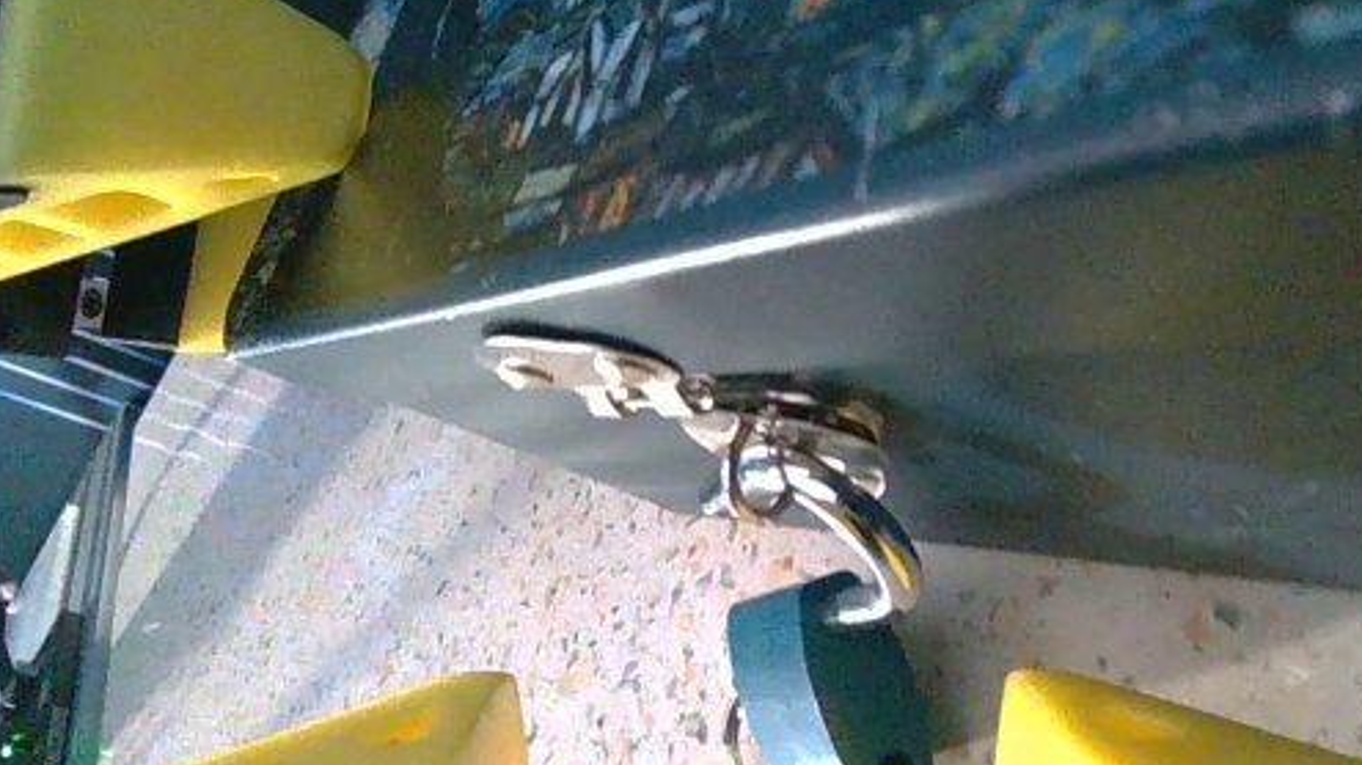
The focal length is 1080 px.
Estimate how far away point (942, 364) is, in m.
0.061
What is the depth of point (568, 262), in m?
0.066
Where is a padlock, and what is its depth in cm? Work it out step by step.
Pixel: (829, 697)
Endpoints: (751, 734), (913, 671)
Size in pixels = √((913 − 751)² + (734 − 671)²) = 174 px
Actual size ≈ 1.9 cm
Depth = focal length × actual size / size in pixels = 1080 × 1.9 / 174 = 11.8 cm
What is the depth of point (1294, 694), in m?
0.095
